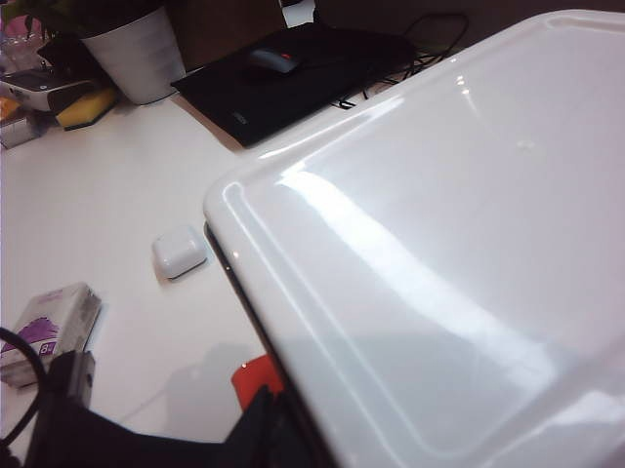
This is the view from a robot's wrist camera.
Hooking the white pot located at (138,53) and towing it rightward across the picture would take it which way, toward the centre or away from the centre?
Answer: Toward the centre.
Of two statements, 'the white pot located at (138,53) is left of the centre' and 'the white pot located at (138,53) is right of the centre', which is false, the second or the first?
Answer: The second.
